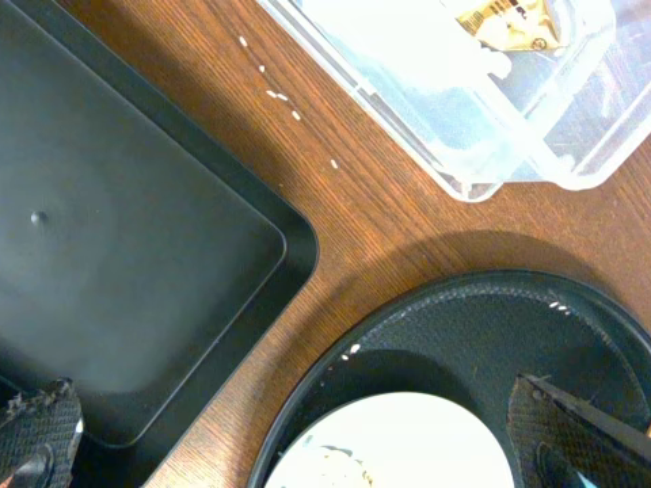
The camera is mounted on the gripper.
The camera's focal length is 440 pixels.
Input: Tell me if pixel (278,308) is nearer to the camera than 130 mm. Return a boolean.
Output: False
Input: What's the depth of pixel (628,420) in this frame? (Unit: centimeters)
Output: That's 36.7 cm.
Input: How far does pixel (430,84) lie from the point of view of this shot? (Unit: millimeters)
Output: Pixel (430,84) sits about 277 mm away.
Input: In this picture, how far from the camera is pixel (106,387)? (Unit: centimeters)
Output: 25.1 cm or so.
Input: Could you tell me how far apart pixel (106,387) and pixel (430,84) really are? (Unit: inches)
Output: Around 10.5 in.
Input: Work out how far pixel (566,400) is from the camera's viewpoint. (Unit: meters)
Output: Pixel (566,400) sits about 0.080 m away.
